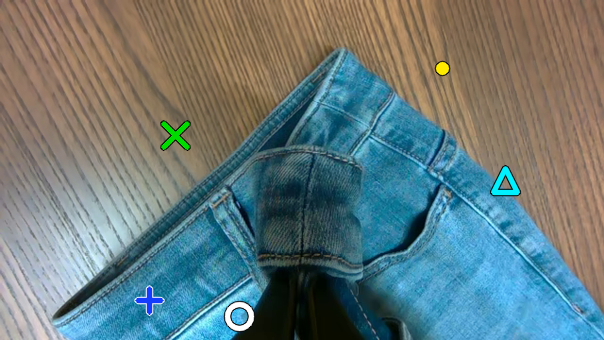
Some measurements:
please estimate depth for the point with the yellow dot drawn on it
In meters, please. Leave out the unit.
0.191
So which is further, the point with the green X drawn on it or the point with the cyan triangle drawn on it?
point with the cyan triangle drawn on it
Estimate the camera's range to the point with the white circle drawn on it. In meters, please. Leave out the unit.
0.175
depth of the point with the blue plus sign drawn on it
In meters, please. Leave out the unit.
0.171
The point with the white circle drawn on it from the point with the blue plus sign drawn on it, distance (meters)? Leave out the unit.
0.051
